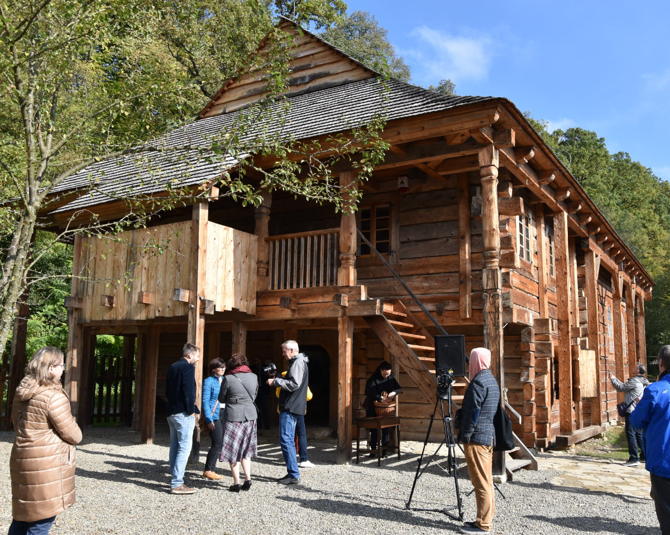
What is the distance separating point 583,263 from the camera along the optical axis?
1630cm

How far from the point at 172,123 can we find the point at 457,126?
4475 millimetres

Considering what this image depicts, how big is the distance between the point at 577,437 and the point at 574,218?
5.02m

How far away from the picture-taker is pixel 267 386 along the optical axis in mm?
13594

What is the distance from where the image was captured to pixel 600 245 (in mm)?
17078

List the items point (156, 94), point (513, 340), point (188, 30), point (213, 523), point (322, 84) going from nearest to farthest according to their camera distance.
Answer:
point (213, 523), point (156, 94), point (513, 340), point (322, 84), point (188, 30)

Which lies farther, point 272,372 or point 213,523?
point 272,372

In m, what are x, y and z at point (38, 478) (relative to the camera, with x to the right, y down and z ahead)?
(-2.02, 1.44, 4.07)

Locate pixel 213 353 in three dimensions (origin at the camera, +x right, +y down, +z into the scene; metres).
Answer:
(-2.90, 2.06, 14.25)

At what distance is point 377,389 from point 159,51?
17241mm

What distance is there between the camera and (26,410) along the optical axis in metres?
4.16

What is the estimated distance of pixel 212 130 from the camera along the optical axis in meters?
13.9

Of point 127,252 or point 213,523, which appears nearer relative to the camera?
point 213,523

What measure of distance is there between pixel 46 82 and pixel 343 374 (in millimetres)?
5901

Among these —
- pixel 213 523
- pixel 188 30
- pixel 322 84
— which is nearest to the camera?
pixel 213 523

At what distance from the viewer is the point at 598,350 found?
14.7m

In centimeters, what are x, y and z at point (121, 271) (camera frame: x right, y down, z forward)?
(-367, 7, 1030)

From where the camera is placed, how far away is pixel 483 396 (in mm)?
5508

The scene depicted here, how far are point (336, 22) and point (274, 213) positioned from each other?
60.8 ft

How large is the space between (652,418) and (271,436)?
29.9 ft

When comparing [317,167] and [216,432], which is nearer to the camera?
[216,432]

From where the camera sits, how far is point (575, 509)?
6516 millimetres

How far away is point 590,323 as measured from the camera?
15031 mm
